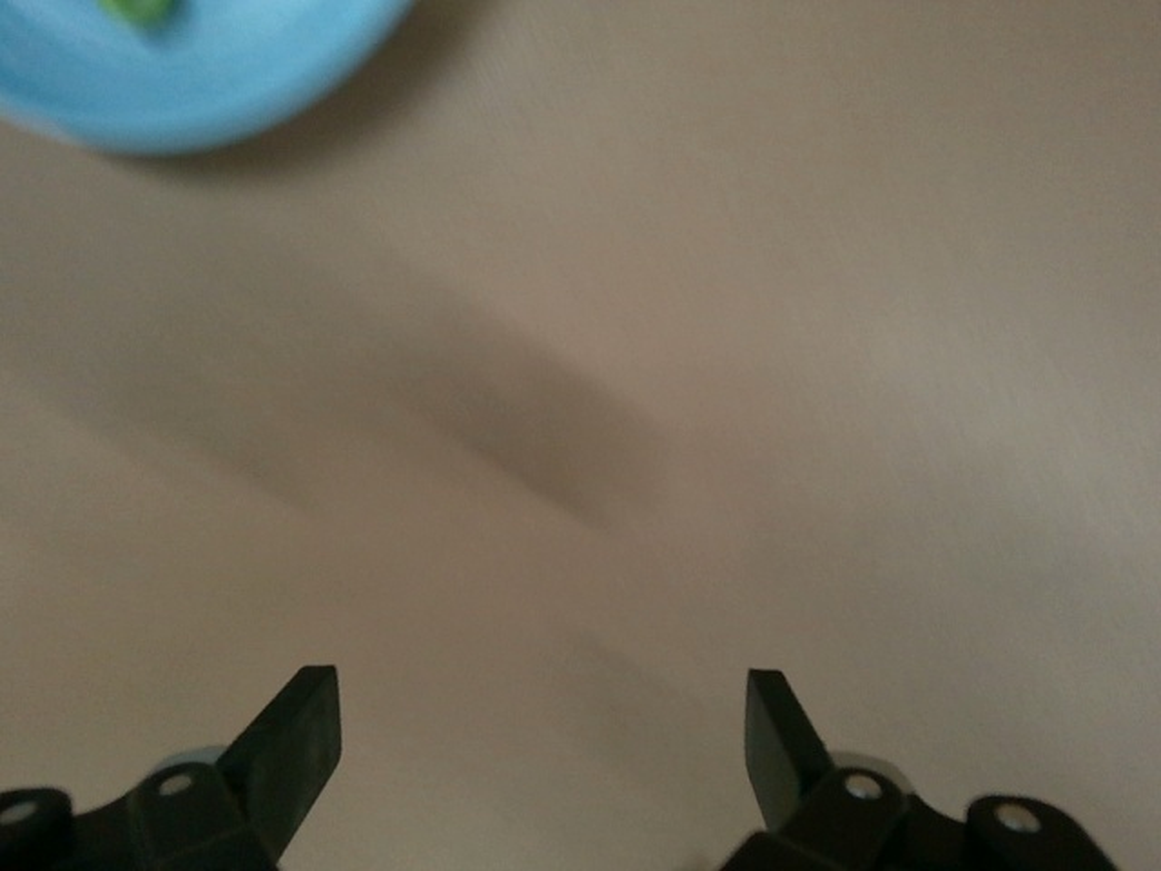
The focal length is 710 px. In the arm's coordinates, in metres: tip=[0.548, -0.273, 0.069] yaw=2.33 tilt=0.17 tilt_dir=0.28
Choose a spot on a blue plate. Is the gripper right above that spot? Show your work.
Blue plate: at (184, 82)
Where the gripper would land: (573, 575)
Offset right in the image ≈ -0.103 m
Offset up in the image ≈ 0.152 m
Image right, in the arm's axes = (cos(yaw), sin(yaw)) = (cos(2.33), sin(2.33)) = (-0.688, 0.725)
Image up, in the arm's axes = (-sin(yaw), cos(yaw)) = (-0.725, -0.688)
Move = offset right * image right + offset up * image up = -0.103 * (-0.688, 0.725) + 0.152 * (-0.725, -0.688) = (-0.039, -0.179) m
Target = tip + move = (0.548, -0.273) + (-0.039, -0.179) = (0.509, -0.452) m
Length of the move = sqrt((-0.039)^2 + (-0.179)^2) = 0.183 m
Lined up (within 0.02 m)? 0.183 >= 0.02, so no
